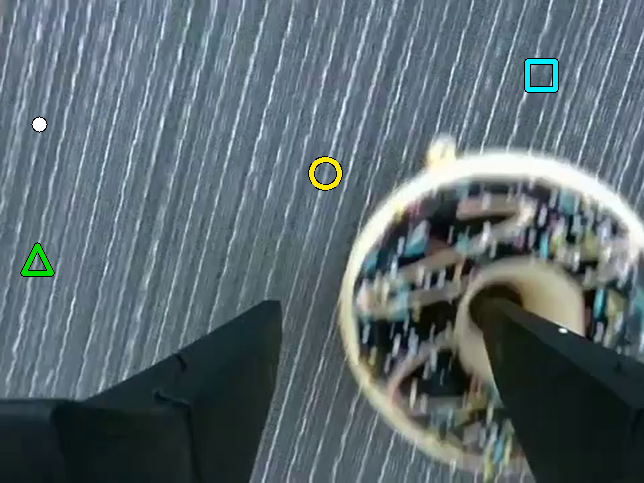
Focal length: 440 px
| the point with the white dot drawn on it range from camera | 13 cm |
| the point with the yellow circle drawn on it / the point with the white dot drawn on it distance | 9 cm |
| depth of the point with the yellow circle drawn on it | 13 cm |
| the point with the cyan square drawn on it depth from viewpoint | 12 cm |
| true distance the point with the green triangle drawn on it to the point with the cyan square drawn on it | 16 cm |
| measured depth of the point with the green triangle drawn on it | 14 cm |
